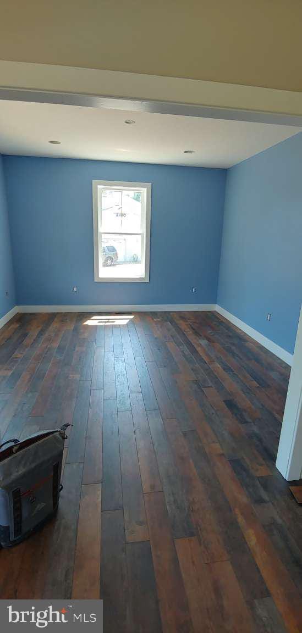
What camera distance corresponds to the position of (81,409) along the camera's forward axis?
2609 millimetres

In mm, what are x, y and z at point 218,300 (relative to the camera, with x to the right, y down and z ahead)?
(1275, -295, 5832)

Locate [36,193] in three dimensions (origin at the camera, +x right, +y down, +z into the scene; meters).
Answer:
(-1.84, -1.97, 4.96)

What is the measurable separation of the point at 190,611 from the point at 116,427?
1252 millimetres

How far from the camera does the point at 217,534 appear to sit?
1564mm

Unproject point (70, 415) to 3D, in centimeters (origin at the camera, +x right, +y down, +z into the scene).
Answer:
(-66, 80, 252)

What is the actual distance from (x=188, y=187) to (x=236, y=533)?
16.4 ft

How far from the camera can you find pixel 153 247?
5.44m

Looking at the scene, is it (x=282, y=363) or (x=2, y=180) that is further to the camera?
(x=2, y=180)

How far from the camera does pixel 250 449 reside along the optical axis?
86.4 inches

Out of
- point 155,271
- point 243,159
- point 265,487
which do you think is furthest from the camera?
point 155,271

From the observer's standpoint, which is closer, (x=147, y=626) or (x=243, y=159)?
(x=147, y=626)

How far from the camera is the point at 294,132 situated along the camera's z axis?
335 cm

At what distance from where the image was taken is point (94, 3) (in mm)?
1303

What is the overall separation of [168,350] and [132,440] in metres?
1.76

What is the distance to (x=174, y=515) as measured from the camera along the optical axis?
5.47 ft

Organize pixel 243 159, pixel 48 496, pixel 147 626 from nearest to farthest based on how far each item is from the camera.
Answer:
pixel 147 626
pixel 48 496
pixel 243 159

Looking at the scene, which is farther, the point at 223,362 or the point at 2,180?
the point at 2,180

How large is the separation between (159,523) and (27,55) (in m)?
2.27

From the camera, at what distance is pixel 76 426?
239 cm

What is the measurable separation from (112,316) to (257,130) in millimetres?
3375

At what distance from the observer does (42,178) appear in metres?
4.93

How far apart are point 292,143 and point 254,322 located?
2271 millimetres
